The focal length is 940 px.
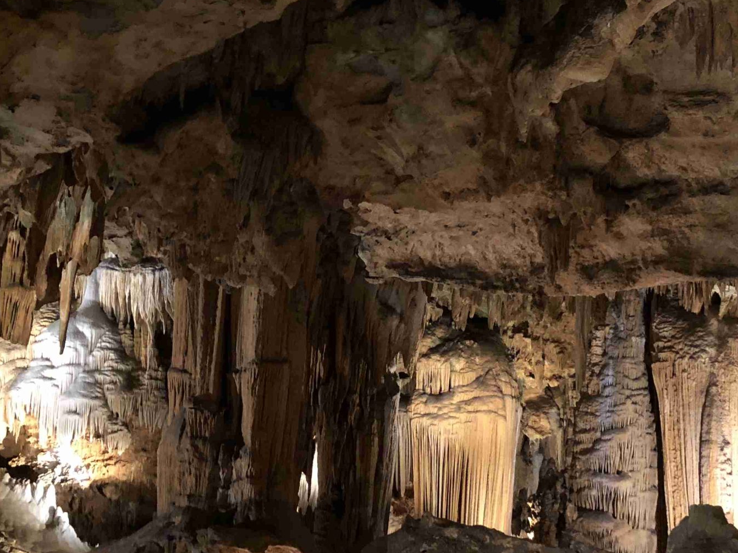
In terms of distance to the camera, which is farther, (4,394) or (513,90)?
(4,394)

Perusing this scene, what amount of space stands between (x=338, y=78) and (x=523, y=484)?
5469 millimetres

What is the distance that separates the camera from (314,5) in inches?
181

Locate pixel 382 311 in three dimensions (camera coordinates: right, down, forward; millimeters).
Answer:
(120, 290, 7695)

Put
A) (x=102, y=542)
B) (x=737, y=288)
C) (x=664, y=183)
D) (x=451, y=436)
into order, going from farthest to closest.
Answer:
(x=102, y=542)
(x=451, y=436)
(x=737, y=288)
(x=664, y=183)

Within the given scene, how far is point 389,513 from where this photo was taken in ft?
27.6

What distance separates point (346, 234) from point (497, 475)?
3222 mm

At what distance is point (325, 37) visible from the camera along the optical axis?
467 centimetres

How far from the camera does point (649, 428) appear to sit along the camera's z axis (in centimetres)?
752

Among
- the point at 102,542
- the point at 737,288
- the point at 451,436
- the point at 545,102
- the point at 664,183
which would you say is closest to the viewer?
the point at 545,102

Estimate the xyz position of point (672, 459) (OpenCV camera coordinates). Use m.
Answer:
(2.38, 1.44, 7.15)

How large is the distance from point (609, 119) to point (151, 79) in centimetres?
241

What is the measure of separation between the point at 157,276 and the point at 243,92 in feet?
18.9

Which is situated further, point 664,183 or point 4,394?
point 4,394

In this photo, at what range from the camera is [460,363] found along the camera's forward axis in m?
8.82

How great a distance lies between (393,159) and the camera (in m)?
5.17

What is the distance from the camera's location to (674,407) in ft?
23.9

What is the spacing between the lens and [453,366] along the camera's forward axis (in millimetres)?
8837

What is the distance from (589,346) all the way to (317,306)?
238 centimetres

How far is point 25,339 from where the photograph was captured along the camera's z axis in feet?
28.6

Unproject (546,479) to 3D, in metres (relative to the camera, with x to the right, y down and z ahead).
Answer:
(1.70, 1.94, 8.84)

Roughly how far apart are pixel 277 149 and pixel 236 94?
0.39 meters

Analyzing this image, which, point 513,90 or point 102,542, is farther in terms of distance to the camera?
point 102,542
